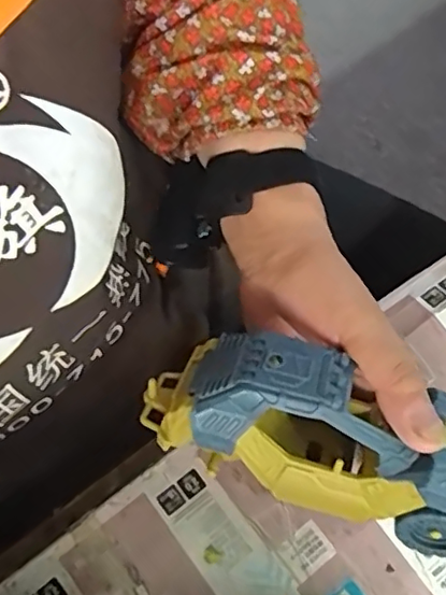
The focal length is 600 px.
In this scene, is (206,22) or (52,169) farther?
(206,22)

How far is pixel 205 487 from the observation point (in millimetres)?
349

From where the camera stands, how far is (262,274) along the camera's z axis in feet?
1.05

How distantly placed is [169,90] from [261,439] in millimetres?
196

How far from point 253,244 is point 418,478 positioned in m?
0.15

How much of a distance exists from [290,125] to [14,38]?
15.3 cm

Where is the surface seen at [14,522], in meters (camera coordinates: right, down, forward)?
(-0.144, 0.157, 0.432)

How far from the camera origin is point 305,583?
334 millimetres

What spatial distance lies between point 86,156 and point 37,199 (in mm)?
28

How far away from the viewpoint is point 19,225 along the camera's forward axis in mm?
271

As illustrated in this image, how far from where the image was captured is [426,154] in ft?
3.86

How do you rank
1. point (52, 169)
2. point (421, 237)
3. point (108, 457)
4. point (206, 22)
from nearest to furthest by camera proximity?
point (52, 169) → point (206, 22) → point (108, 457) → point (421, 237)

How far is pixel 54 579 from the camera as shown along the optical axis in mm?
345

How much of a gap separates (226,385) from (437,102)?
3.678 feet

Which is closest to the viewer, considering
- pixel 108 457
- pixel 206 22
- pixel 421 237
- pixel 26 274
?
pixel 26 274

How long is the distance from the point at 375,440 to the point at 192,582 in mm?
149

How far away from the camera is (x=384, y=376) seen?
26.7cm

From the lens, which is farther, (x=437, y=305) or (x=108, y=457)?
(x=108, y=457)

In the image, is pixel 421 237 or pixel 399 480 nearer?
pixel 399 480

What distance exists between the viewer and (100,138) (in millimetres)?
270

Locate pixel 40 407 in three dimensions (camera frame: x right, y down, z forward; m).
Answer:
(-0.103, 0.063, 0.353)

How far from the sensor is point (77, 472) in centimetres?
45.6

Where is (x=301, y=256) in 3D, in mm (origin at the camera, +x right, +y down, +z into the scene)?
(40, -20, 302)
